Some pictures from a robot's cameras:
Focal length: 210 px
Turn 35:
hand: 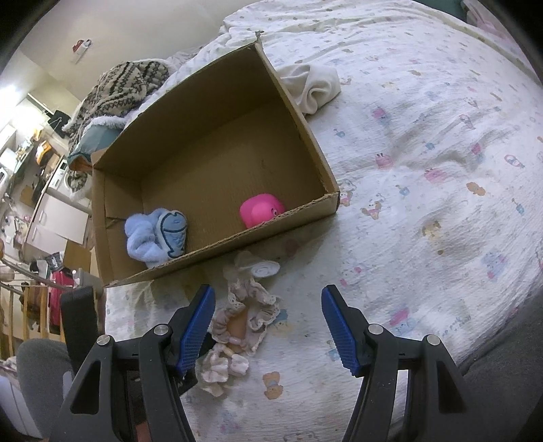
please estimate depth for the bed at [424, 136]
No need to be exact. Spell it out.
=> Eighteen centimetres.
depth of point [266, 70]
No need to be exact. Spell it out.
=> Eighteen centimetres.
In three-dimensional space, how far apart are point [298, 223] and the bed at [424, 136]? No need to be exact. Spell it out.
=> Nineteen centimetres.
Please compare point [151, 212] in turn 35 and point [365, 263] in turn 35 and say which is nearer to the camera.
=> Point [365, 263] in turn 35.
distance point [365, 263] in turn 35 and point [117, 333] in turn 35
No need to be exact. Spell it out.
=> Forty centimetres.
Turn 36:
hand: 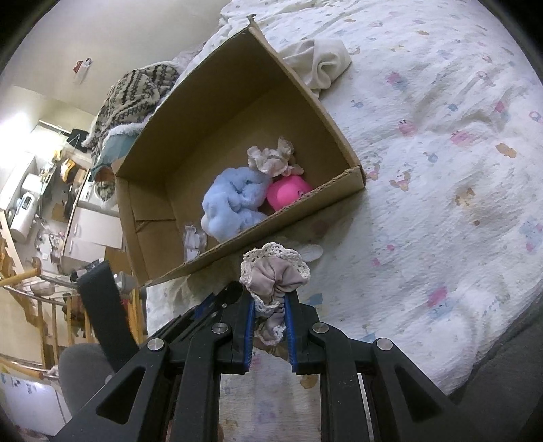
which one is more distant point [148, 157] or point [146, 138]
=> Point [148, 157].
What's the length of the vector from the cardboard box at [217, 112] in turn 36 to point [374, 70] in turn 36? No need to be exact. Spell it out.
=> Twenty-two centimetres.
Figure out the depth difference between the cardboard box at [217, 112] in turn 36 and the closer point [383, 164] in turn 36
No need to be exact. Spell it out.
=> Six centimetres.
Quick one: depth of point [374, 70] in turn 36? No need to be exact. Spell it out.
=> Eighteen centimetres.
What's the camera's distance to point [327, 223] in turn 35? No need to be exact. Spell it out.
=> Nineteen centimetres.
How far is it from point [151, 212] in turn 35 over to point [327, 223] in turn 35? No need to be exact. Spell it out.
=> Twenty-seven centimetres.
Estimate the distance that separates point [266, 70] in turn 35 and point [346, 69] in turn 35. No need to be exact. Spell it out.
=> Nineteen centimetres.
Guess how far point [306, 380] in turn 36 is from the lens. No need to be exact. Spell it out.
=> Fifteen centimetres.
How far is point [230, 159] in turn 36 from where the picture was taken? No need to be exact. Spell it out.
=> Twenty-six centimetres.
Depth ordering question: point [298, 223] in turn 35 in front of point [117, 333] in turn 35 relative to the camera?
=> Yes.
